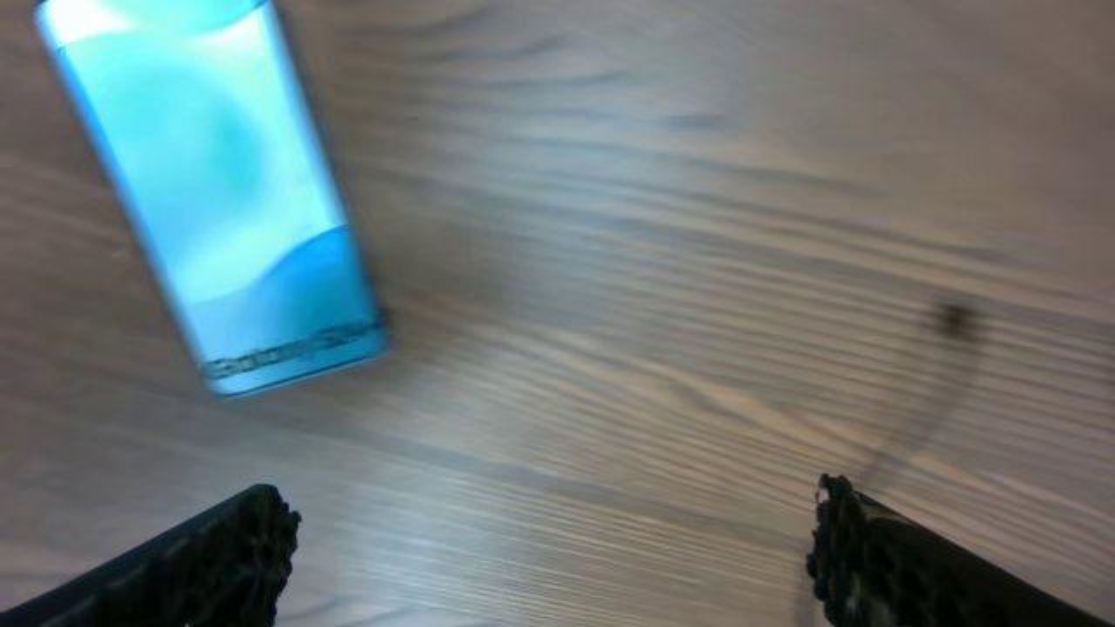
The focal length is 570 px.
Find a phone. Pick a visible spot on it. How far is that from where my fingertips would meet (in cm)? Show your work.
Where the fingertips would meet: pixel (553, 515), depth: about 9.5 cm
Phone: pixel (176, 68), depth: about 20.3 cm
Forward = object depth - fingertip depth = 20.3 - 9.5 = 10.8 cm
Right of the fingertips: about -13.8 cm
Down from the fingertips: about -12.3 cm
Straight-line distance = sqrt(forward^2 + right^2 + down^2) = sqrt(10.8^2 + (-13.8)^2 + (-12.3)^2) = 21.4 cm
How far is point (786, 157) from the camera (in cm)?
27.1
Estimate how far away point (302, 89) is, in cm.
21.9
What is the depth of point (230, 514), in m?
0.081
